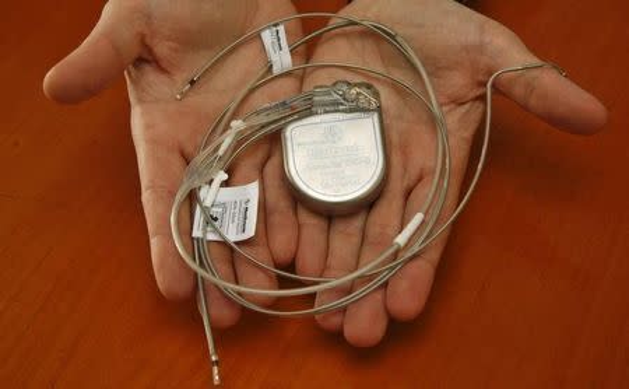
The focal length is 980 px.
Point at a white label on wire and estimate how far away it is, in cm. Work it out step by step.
Location: (229, 213)
Edges: (193, 237), (259, 191)
Span in pixels = sqrt((259 - 193)^2 + (237 - 191)^2) = 80 px
Physical span ≈ 3.9 cm
Distance from the camera = focal length * physical span / span in pixels = 980 * 3.9 / 80 = 47.8 cm
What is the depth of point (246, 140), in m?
0.504
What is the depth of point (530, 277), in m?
0.475
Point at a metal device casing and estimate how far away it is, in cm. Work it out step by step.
Location: (336, 160)
Edges: (299, 200), (380, 112)
Span in pixels = sqrt((380 - 299)^2 + (200 - 112)^2) = 120 px
Physical span ≈ 5.9 cm
Distance from the camera = focal length * physical span / span in pixels = 980 * 5.9 / 120 = 48.2 cm
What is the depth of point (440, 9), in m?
0.524
